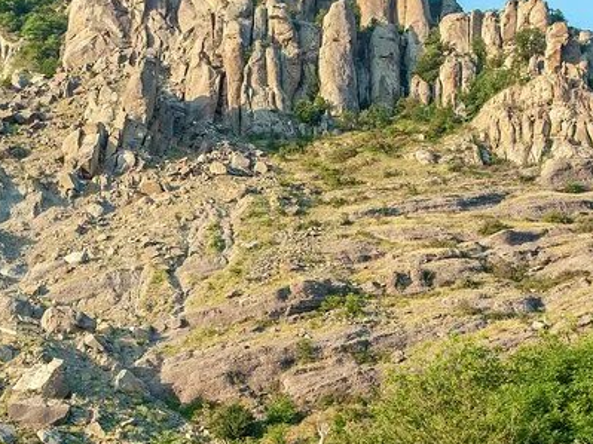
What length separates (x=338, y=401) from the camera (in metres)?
72.3

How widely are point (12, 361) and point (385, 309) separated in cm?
2248

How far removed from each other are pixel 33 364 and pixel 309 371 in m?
15.1

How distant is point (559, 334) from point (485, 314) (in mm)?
8614

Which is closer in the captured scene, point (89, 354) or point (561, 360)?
point (561, 360)

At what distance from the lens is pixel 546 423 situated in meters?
51.2

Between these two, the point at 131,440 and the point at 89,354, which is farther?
the point at 89,354

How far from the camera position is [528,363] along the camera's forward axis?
59401mm

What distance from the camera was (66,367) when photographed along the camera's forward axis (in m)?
69.1

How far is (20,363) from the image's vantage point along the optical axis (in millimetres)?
70569

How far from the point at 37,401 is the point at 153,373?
12.1m

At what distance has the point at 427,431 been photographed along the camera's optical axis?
113 feet

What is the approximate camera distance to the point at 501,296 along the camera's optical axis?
80.8 m

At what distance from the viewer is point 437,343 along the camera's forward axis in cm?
7156

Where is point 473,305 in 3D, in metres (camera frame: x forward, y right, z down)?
(79.26, 10.14, 4.84)

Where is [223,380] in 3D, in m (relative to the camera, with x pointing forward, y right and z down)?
(74.41, -3.99, 8.75)

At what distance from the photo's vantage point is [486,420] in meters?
35.1

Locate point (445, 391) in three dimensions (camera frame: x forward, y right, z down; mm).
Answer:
(36674, 3974, 4554)

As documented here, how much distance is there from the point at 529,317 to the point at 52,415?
29307mm

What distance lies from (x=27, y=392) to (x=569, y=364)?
26.2 metres
